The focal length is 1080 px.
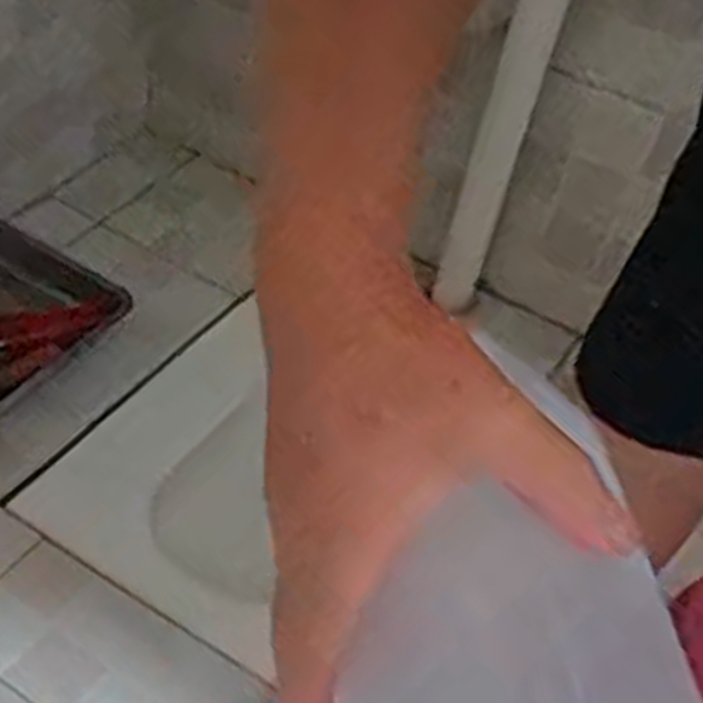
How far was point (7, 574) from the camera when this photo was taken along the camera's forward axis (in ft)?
3.212

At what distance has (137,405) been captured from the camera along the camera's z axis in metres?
1.189

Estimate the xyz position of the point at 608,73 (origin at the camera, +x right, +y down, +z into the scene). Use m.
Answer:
(0.259, -0.283, 1.212)

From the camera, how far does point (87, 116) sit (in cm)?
152.9

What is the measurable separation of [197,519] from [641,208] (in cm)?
60.0

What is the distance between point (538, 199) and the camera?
1.234 m

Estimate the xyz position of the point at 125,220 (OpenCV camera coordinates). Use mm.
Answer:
(-301, -173, 1430)

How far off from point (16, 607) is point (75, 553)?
8.5cm

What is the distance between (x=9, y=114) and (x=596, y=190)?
2.376 ft

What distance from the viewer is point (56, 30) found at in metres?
1.380

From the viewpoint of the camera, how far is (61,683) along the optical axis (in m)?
0.905

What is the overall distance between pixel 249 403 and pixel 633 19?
55.0cm

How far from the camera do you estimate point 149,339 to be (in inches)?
49.09

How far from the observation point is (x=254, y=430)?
46.15 inches

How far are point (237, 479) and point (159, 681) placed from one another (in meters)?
0.257

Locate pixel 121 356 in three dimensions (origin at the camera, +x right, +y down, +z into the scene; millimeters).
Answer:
(-264, 5, 1221)

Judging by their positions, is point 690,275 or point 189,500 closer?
point 690,275

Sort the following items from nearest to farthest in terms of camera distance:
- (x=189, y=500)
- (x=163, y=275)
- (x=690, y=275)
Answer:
(x=690, y=275), (x=189, y=500), (x=163, y=275)

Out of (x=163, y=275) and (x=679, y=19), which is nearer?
(x=679, y=19)

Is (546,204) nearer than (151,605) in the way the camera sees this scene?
No

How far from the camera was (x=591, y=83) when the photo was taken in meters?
1.212

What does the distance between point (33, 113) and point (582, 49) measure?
69.2 centimetres

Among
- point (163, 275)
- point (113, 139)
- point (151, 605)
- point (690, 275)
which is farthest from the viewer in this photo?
point (113, 139)
